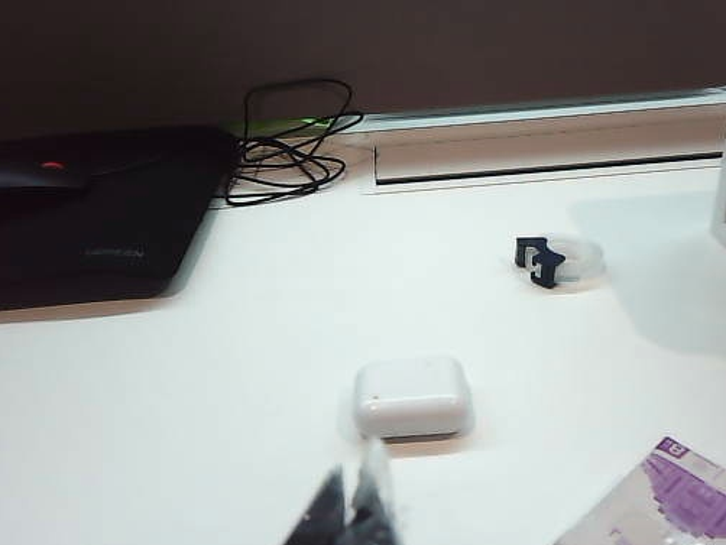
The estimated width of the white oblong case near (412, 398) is 4 centimetres.
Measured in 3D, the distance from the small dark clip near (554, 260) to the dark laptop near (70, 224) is 34 centimetres.
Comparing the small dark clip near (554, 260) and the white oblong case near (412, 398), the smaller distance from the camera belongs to the white oblong case.
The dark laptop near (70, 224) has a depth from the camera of 47 centimetres.
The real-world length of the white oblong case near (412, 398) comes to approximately 6 centimetres.
